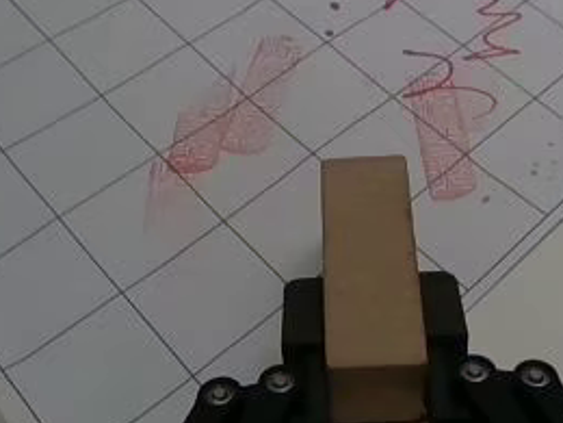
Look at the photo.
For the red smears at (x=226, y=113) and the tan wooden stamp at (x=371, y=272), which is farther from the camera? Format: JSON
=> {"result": "red smears"}
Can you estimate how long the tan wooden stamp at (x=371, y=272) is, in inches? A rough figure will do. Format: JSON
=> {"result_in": 2}
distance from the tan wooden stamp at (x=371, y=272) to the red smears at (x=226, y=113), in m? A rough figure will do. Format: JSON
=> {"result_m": 0.09}
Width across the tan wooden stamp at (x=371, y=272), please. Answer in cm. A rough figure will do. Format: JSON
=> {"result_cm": 2}
